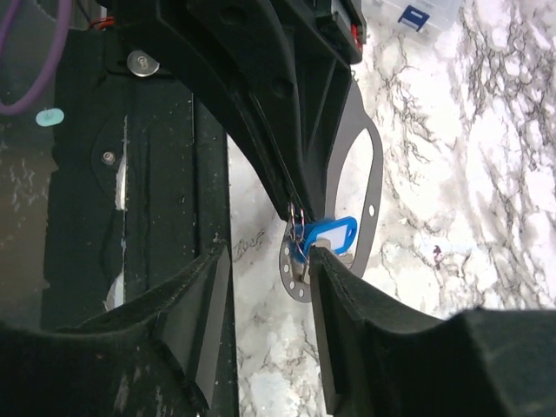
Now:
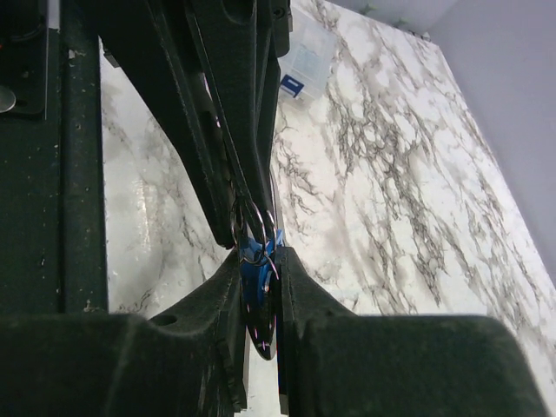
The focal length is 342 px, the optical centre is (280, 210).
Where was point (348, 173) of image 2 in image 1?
[477, 116]
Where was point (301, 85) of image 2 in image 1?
[427, 16]
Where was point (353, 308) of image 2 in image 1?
[463, 264]
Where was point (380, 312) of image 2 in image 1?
[496, 271]
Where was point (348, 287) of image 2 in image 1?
[461, 242]
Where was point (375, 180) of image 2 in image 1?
[512, 123]
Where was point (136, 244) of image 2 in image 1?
[253, 188]
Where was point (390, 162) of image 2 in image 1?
[536, 100]
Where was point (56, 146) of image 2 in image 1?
[189, 101]
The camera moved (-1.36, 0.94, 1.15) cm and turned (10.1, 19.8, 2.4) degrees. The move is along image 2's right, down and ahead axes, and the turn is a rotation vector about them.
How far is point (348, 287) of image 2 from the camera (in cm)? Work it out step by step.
Match in image 1: (461, 242)
Lens distortion: small
Without the rotation = (461, 242) rotated by (-10.1, -19.8, -2.4) degrees = (334, 293)
Parallax in x = 334 - 348 = -14 px
Pixels from centre = 334 - 280 = 54 px
Depth = (focal length × move right - pixels from centre × move ahead) / parallax = (342 × (-1.36) - 54 × 1.15) / (-14) = (-465.12 - 62.1) / (-14) = -527.22 / (-14) = 37.7 cm
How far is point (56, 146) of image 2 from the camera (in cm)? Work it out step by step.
Match in image 1: (189, 101)
Lens distortion: small
Without the rotation = (189, 101) rotated by (-10.1, -19.8, -2.4) degrees = (47, 159)
Parallax in y = 159 - 146 = 13 px
Pixels from centre = 159 - 210 = -51 px
Depth = (focal length × move down - pixels from centre × move ahead) / parallax = (342 × 0.94 - (-51) × 1.15) / 13 = (321.48 - (-58.65)) / 13 = 380.13 / 13 = 29.2 cm
